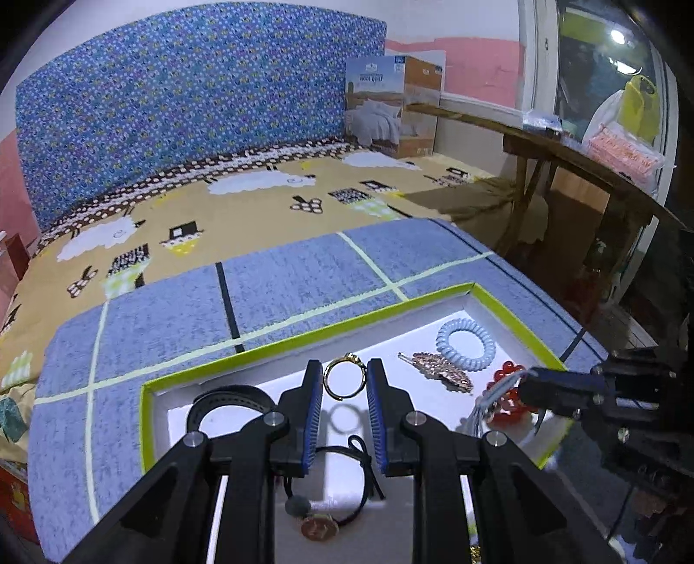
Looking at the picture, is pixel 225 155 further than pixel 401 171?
Yes

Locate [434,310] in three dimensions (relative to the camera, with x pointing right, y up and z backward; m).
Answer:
(0.079, -0.010, -0.221)

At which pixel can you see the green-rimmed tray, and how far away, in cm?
[303,336], 17.4 cm

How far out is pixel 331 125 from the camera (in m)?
1.22

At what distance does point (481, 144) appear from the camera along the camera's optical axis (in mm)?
1004

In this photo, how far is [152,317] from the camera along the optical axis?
0.715ft

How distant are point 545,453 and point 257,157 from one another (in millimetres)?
1259

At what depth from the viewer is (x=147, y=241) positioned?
0.47m

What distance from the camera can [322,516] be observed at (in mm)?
102

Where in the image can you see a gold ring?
[345, 376]

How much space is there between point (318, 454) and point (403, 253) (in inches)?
9.59

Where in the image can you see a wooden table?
[586, 160]

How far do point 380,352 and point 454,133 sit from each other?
1.36 metres

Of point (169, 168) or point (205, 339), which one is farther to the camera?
point (169, 168)

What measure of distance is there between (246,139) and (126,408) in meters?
1.26

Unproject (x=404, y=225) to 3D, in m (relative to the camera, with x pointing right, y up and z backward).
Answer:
(0.089, 0.106, -0.371)

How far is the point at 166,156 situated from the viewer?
2.827 feet

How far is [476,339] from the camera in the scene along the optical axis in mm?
213

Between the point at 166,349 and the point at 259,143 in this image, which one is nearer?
the point at 166,349

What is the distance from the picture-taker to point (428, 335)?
0.707 feet
